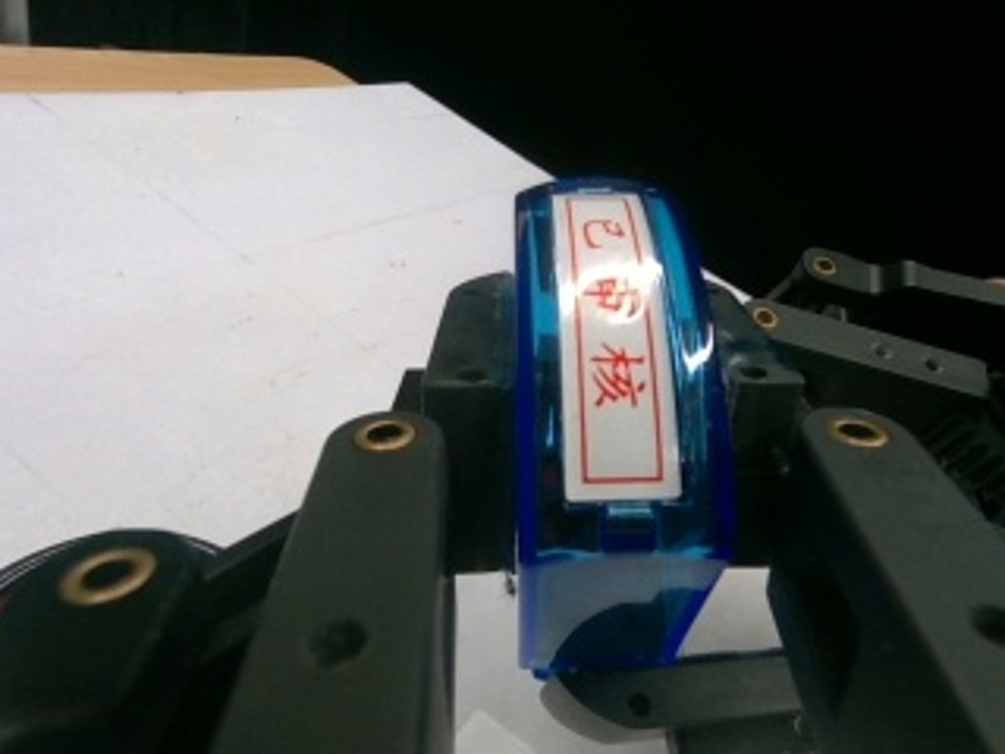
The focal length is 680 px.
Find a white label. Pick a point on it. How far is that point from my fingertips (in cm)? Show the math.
Where the fingertips would meet: pixel (580, 348), depth ≈ 10.8 cm
White label: pixel (620, 438), depth ≈ 7.9 cm
Ahead = object depth - fingertip depth = 7.9 - 10.8 = -2.9 cm
Right of the fingertips ≈ 0.3 cm
Down from the fingertips ≈ 1.2 cm
Total distance = sqrt(ahead^2 + right^2 + down^2) = sqrt((-2.9)^2 + 0.3^2 + 1.2^2) = 3.2 cm
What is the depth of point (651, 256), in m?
0.090
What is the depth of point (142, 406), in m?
0.212
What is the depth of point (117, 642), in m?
0.051
